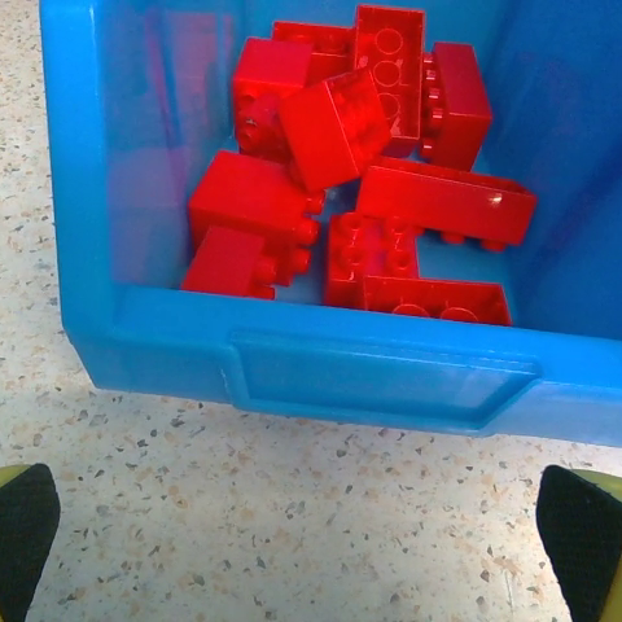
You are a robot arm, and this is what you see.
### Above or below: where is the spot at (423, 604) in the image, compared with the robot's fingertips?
below

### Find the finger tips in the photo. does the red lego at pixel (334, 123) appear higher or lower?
higher

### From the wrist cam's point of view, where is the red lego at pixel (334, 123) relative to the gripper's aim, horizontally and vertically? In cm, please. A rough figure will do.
1 cm to the right; 5 cm up

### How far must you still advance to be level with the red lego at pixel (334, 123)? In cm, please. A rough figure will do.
11 cm

